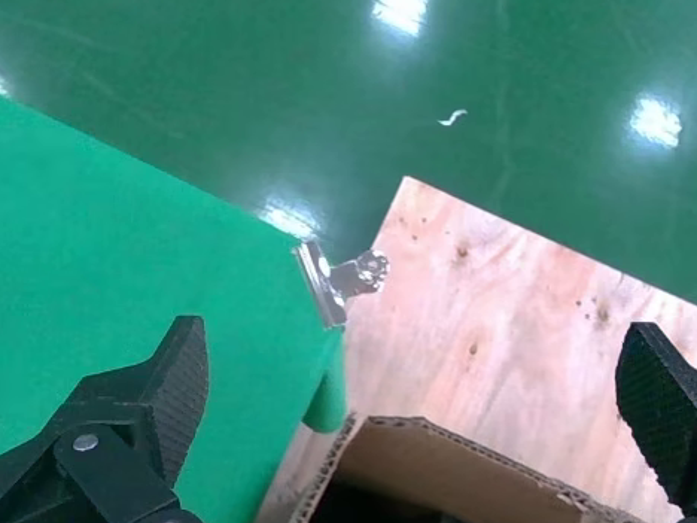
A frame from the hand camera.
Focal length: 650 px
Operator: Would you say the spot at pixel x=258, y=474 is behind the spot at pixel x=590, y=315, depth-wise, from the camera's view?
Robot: No.
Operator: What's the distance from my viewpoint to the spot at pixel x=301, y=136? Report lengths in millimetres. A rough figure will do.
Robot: 581
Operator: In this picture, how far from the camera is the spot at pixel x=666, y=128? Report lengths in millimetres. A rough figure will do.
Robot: 621
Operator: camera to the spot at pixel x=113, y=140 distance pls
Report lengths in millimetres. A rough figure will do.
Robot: 564
